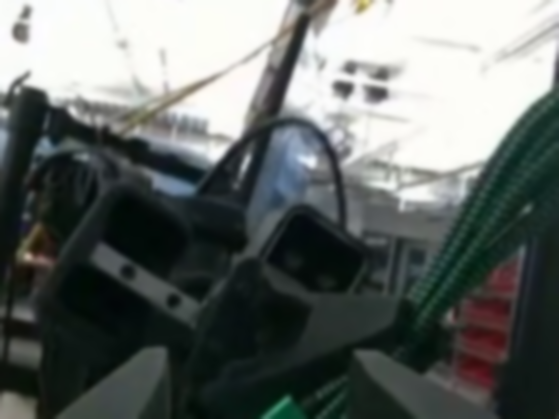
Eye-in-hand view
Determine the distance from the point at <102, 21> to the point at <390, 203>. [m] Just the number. 2.52
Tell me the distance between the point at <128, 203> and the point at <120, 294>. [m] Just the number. 0.04
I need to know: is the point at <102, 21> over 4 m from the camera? yes
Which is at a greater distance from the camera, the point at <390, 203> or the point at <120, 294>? point at <390, 203>
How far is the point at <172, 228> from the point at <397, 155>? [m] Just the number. 4.90
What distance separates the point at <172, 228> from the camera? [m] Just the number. 0.26
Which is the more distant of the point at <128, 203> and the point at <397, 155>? point at <397, 155>
